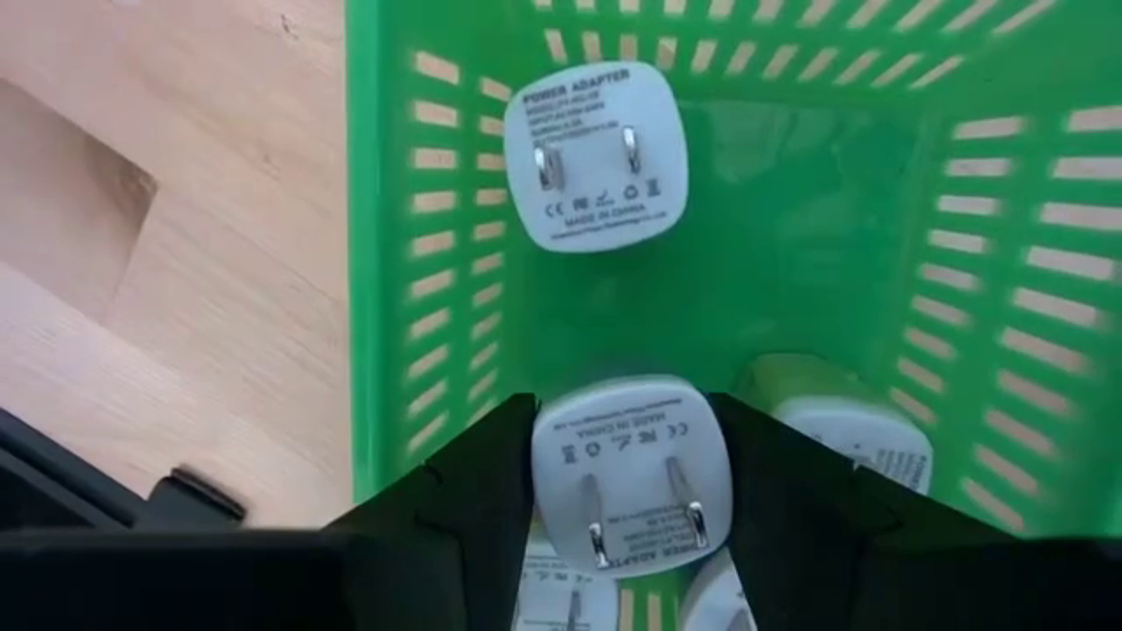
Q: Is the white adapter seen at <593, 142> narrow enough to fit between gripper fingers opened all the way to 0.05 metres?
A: Yes
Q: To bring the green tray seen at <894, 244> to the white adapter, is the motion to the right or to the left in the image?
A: Left
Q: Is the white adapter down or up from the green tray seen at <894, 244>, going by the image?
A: Up
